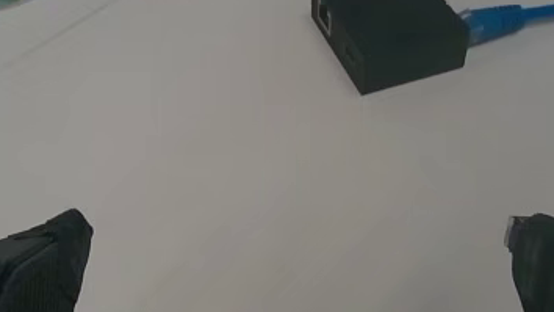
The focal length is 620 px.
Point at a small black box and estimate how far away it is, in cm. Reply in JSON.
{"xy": [393, 32], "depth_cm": 23.6}
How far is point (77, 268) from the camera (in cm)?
9.7
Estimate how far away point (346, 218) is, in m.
0.196
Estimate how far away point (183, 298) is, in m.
0.178
